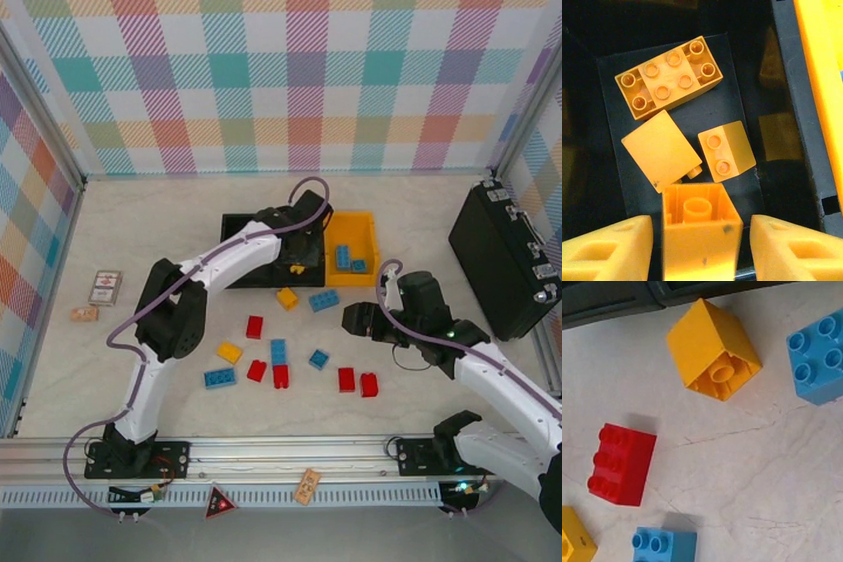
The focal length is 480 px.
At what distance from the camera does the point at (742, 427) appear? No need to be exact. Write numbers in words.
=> two hundred sixty-four millimetres
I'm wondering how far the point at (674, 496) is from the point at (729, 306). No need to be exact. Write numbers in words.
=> one hundred eighteen millimetres
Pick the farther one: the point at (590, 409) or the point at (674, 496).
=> the point at (590, 409)
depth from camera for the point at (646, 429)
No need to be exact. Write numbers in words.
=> three hundred twenty millimetres
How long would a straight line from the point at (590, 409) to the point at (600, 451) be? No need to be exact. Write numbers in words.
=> sixty-six millimetres
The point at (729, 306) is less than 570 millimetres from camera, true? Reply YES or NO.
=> YES
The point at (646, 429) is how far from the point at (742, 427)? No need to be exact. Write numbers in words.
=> eighty-one millimetres
